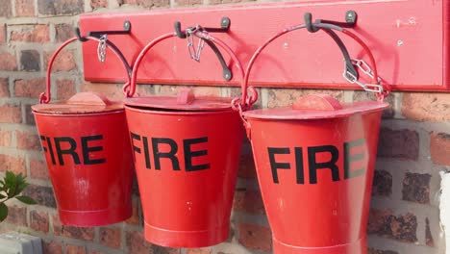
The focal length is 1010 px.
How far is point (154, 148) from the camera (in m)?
2.19
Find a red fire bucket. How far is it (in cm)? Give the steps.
Position in the image: (185, 163)
Edge pixels: (171, 34), (192, 245)
Size in the image = √((192 - 171)² + (245 - 34)²) = 212 px
Real size ≈ 46.5 cm
Depth = focal length × real size / size in the image = 1010 × 46.5 / 212 = 221.5 cm
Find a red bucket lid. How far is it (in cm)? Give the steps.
Position in the image: (316, 108)
Edge pixels: (243, 114), (387, 104)
Size in the image = √((387 - 243)² + (114 - 104)²) = 144 px
Real size ≈ 29.1 cm
Depth = focal length × real size / size in the image = 1010 × 29.1 / 144 = 204.1 cm
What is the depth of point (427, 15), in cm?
208.3
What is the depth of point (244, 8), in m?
2.35
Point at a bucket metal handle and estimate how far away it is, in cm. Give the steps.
Position in the image: (348, 74)
Edge pixels: (258, 49), (388, 86)
Size in the image = √((388 - 258)² + (86 - 49)²) = 135 px
Real size ≈ 28.8 cm
Depth = focal length × real size / size in the image = 1010 × 28.8 / 135 = 215.5 cm
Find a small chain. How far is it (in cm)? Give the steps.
Position in the image: (366, 72)
Edge pixels: (344, 63), (383, 91)
Size in the image = √((383 - 344)² + (91 - 63)²) = 48 px
Real size ≈ 10.2 cm
Depth = focal length × real size / size in the image = 1010 × 10.2 / 48 = 214.6 cm
